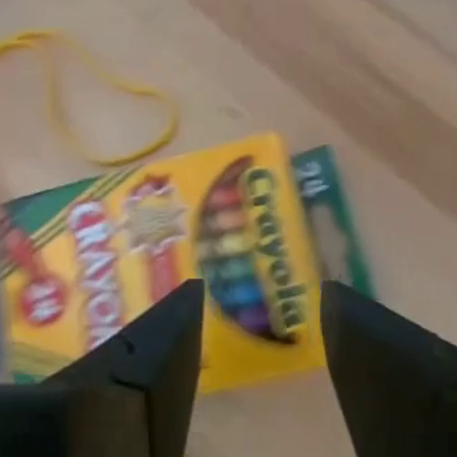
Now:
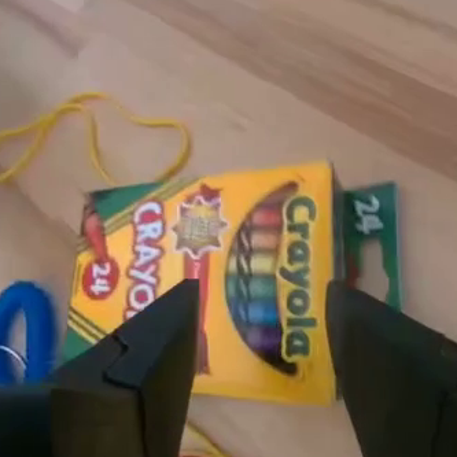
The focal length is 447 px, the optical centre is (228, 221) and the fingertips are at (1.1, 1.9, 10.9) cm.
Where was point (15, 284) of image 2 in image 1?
out of view
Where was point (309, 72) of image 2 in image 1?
[303, 57]
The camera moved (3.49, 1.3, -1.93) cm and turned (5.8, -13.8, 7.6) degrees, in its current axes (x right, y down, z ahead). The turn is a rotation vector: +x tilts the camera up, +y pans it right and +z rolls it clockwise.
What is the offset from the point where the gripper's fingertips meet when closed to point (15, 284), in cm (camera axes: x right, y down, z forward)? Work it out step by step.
In image 1: out of view, so can't triangulate
Depth by eye ≈ 20.6 cm
Right of the camera = (x − centre x) × depth ÷ focal length = (15 − 228) × 20.6 ÷ 447 = -9.8 cm
Down from the camera = (y − centre y) × depth ÷ focal length = (284 − 221) × 20.6 ÷ 447 = 2.9 cm
Offset = (right, down, depth) − fingertips = (-9.8, 2.9, 20.6) − (1.1, 1.9, 10.9) = (-10.9, 1.0, 9.7) cm
Would the fingertips close on that exact spot? no
